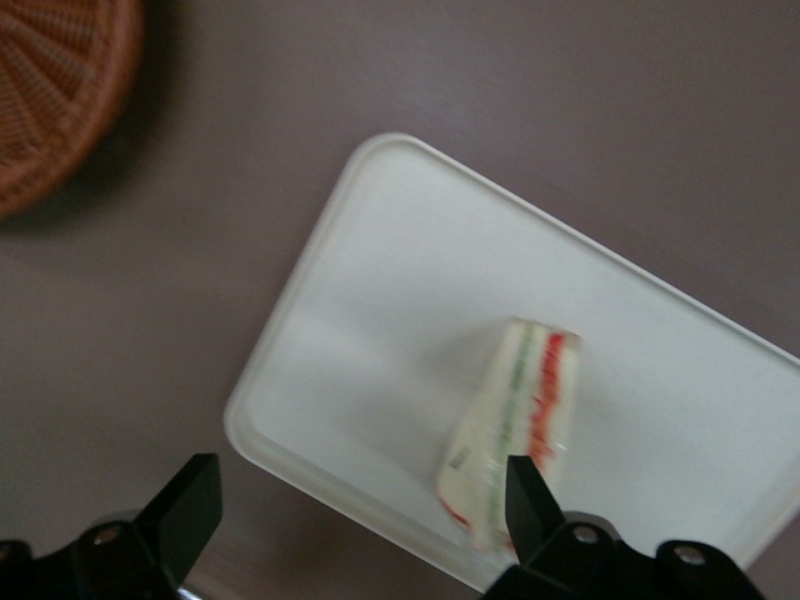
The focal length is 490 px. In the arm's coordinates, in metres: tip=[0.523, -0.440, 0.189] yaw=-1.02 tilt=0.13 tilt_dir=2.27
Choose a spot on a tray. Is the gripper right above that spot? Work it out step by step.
Tray: at (423, 255)
Going straight down, the gripper lands at: (418, 332)
Error right in the image ≈ 0.003 m
Error up in the image ≈ 0.055 m
Image right, in the arm's axes = (cos(yaw), sin(yaw)) = (cos(-1.02), sin(-1.02)) = (0.523, -0.852)
Image up, in the arm's axes = (-sin(yaw), cos(yaw)) = (0.852, 0.523)
Move = error right × image right + error up × image up = 0.003 × (0.523, -0.852) + 0.055 × (0.852, 0.523) = (0.048, 0.026) m
Target = tip + move = (0.523, -0.440) + (0.048, 0.026) = (0.571, -0.414) m
Distance to move = √(0.048² + 0.026²) = 0.055 m
Lined up (within 0.02 m)? 0.055 ≥ 0.02, so no
